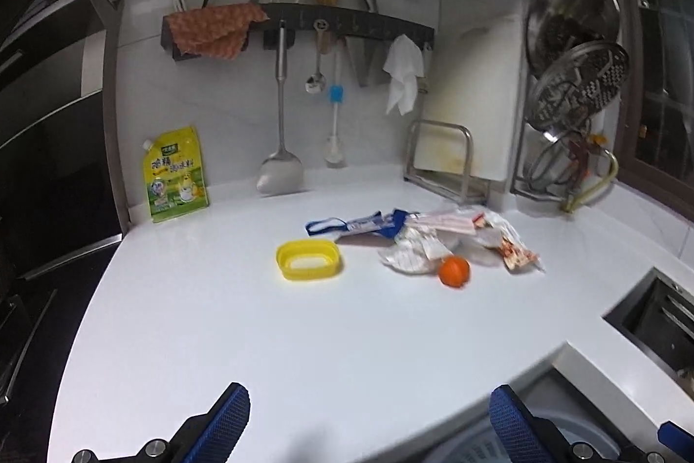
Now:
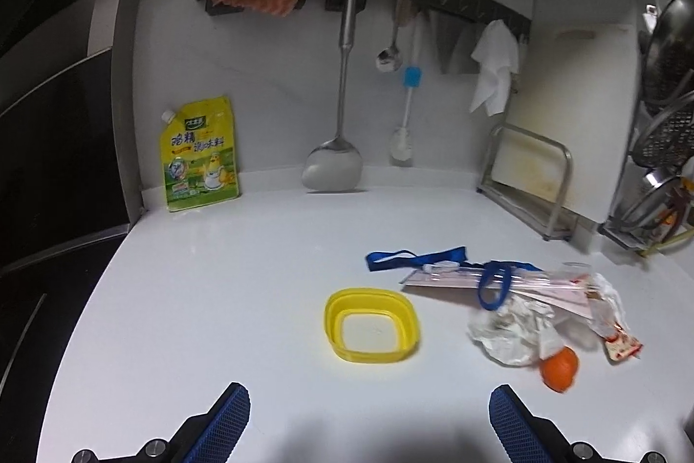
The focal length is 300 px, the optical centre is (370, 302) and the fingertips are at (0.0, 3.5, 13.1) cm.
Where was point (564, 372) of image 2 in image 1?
[456, 272]
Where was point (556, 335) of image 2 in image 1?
[443, 246]
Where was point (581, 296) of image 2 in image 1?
[468, 223]
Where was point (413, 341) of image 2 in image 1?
[338, 265]
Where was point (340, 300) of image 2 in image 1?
[286, 248]
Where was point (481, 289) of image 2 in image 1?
[386, 228]
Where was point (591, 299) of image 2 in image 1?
[483, 228]
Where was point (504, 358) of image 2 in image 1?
[404, 266]
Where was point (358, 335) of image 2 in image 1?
[299, 263]
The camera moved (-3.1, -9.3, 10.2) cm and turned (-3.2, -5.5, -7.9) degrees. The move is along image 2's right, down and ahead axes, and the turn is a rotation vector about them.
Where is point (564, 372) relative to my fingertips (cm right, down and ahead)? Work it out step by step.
Match in image 1: (456, 272)
Lens distortion: too large to triangulate
Estimated depth ≈ 20.1 cm
Right of the camera ≈ 15.7 cm
Down from the camera ≈ 5.7 cm
From the fingertips = (right, down, depth) - fingertips = (15.7, 5.7, 20.1) - (0.0, 3.5, 13.1) = (15.7, 2.2, 7.0) cm
Between the fingers? no
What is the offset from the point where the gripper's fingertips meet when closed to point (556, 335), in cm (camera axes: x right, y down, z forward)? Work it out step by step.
Match in image 1: (443, 246)
Lens distortion: too large to triangulate
Estimated depth ≈ 20.8 cm
Right of the camera ≈ 15.1 cm
Down from the camera ≈ 2.6 cm
From the fingertips = (right, down, depth) - fingertips = (15.1, 2.6, 20.8) - (0.0, 3.5, 13.1) = (15.1, -0.9, 7.7) cm
Between the fingers? no
